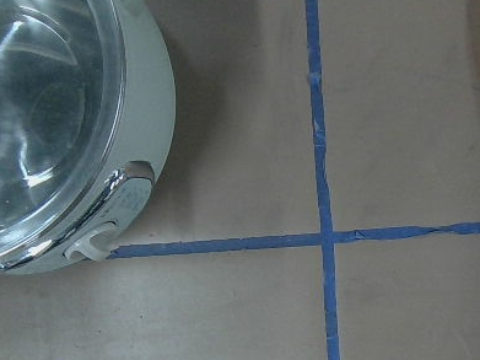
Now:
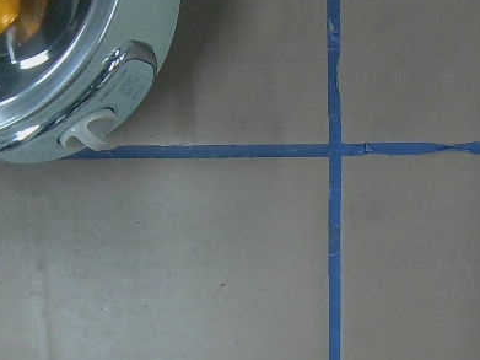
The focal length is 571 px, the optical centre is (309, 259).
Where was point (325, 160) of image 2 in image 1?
[318, 248]
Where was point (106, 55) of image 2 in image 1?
[107, 177]
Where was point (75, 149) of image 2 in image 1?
[79, 258]
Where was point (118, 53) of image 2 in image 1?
[118, 174]
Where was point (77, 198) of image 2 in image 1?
[84, 297]
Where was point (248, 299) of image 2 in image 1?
out of view
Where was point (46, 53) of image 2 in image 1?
[52, 169]
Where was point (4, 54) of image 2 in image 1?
[15, 170]
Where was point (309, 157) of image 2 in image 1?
[302, 246]
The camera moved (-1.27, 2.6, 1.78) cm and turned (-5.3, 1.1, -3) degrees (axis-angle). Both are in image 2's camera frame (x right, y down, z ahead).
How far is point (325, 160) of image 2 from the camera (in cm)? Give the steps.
In image 1: (318, 248)
Lens distortion: small
Corrected for the turn = (318, 248) rotated by (5.3, -1.1, 3) degrees = (309, 195)
Parallax in y = 195 - 160 = 35 px
Pixels from centre = 195 - 259 = -64 px
Depth = (focal length · move down - pixels from centre · move ahead) / parallax = (571 · 2.6 - (-64) · 1.78) / 35 = (1484.6 - (-113.92)) / 35 = 1598.52 / 35 = 45.7 cm
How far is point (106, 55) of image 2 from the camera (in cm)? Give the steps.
In image 1: (107, 177)
Lens distortion: small
Corrected for the turn = (107, 177) rotated by (5.3, -1.1, 3) degrees = (97, 110)
Parallax in y = 110 - 55 = 55 px
Pixels from centre = 110 - 259 = -149 px
Depth = (focal length · move down - pixels from centre · move ahead) / parallax = (571 · 2.6 - (-149) · 1.78) / 55 = (1484.6 - (-265.22)) / 55 = 1749.82 / 55 = 31.8 cm
